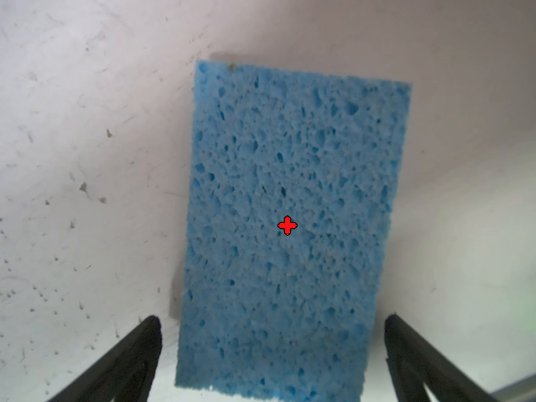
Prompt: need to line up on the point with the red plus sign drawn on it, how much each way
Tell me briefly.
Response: 5 millimeters to the right and 43 millimeters up should do it.

